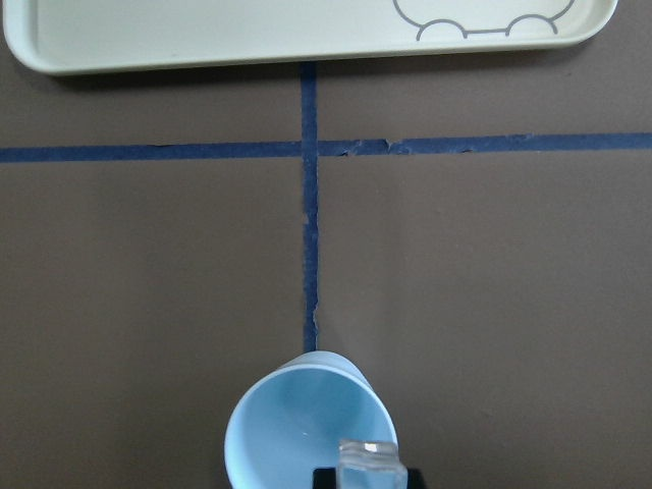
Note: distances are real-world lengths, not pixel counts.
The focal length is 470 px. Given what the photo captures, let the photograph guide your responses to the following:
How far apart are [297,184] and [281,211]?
0.02 metres

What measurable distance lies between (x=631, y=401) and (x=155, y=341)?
0.959 ft

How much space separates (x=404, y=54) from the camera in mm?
288

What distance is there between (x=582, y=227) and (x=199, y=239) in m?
0.24

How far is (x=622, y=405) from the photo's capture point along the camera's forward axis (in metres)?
0.28

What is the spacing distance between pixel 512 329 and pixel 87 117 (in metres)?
0.30

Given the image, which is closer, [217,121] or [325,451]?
[325,451]

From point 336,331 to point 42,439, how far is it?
20.2 cm

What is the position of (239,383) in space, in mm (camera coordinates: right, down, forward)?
(-55, 88, 294)

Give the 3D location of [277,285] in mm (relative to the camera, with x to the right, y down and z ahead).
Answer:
(-31, 27, 295)

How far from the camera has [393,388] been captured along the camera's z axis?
11.35 inches

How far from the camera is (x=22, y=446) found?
0.990 ft

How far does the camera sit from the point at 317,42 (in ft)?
0.97

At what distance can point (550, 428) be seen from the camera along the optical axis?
28.2cm

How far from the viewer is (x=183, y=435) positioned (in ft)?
0.97

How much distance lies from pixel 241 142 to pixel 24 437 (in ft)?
0.77

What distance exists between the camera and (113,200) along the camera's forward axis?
0.30 meters

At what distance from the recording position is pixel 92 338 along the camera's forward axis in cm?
30.1

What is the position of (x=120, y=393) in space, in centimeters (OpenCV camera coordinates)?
(-13.1, 9.6, 29.9)

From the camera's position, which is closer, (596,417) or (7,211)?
(596,417)

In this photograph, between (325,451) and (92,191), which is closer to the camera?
(325,451)
